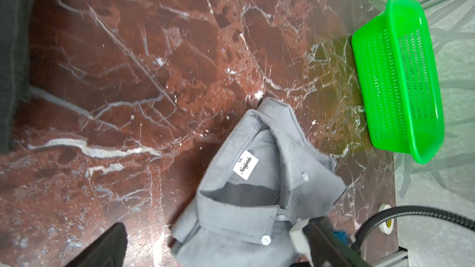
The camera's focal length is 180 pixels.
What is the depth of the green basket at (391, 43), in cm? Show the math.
True size ≈ 32.1 cm
Opposite edges: (385, 10), (414, 160)
Apparent size = √((414 - 385)² + (160 - 10)²) = 153 px
Depth = focal length · true size / apparent size = 180 · 32.1 / 153 = 37.8 cm
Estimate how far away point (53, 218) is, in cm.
18.5
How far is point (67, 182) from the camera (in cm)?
19.2
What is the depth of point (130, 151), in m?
0.223
